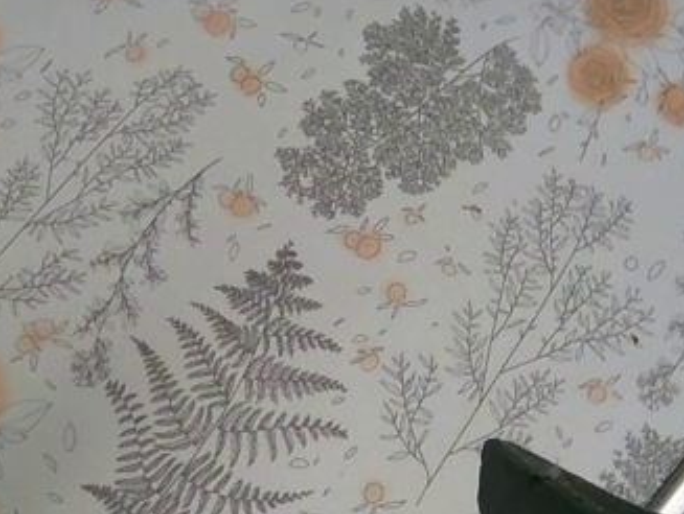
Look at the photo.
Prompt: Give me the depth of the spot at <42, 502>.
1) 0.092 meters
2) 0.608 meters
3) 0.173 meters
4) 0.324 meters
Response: 4

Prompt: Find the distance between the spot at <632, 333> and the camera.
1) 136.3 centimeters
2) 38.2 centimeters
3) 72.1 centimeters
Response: 2

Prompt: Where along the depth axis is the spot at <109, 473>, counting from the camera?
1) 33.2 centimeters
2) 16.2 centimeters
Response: 1

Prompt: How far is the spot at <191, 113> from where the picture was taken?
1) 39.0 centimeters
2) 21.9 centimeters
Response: 1

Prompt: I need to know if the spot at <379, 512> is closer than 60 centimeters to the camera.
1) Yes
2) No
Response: 1

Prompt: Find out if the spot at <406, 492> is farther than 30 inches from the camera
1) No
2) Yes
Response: 1

